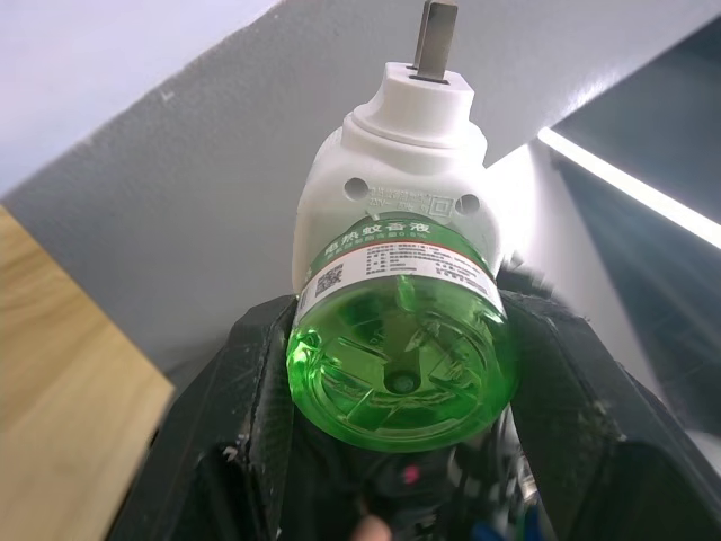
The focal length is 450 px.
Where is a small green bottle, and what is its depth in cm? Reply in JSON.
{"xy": [401, 355], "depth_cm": 8.2}
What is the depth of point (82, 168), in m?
0.544
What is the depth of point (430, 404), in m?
0.087
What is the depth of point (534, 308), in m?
0.082
